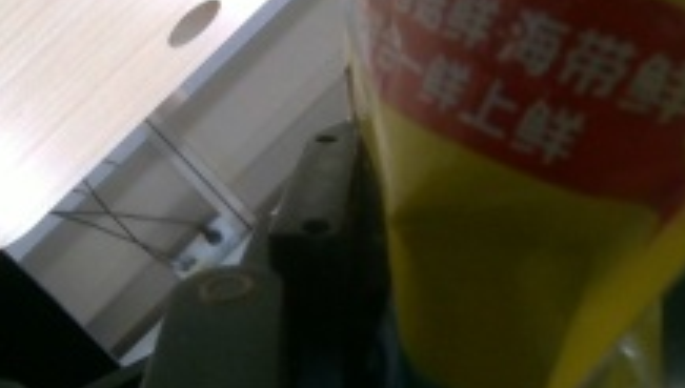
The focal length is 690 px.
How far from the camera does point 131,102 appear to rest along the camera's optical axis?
589 mm

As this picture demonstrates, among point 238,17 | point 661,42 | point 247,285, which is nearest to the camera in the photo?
point 661,42

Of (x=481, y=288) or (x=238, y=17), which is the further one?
(x=238, y=17)

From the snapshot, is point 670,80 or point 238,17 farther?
point 238,17

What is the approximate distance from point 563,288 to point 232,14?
1.847 feet

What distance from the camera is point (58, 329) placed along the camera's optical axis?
1.36 m

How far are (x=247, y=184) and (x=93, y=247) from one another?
41.5cm

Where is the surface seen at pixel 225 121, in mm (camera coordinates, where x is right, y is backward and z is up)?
(-283, -1715, 181)

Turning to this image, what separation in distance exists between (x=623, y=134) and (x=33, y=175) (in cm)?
56.6

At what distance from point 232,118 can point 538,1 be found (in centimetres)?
169.6

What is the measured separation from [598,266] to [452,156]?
0.02m

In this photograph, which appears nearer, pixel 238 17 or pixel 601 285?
pixel 601 285

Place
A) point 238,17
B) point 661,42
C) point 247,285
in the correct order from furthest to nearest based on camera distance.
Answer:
point 238,17, point 247,285, point 661,42

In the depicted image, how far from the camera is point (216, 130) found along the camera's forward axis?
1.72 m

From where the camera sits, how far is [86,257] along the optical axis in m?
1.80

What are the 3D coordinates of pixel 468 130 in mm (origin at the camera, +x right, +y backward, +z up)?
(11, -59, 6)

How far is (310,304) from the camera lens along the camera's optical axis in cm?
7.9

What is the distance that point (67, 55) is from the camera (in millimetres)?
439

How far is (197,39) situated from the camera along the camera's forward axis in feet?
1.88

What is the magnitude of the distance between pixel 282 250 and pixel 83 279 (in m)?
1.87

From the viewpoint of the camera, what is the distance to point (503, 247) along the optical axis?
0.06 metres

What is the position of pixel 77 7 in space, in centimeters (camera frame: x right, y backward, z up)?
(-15.0, -39.7, 10.7)

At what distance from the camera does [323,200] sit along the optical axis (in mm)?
85
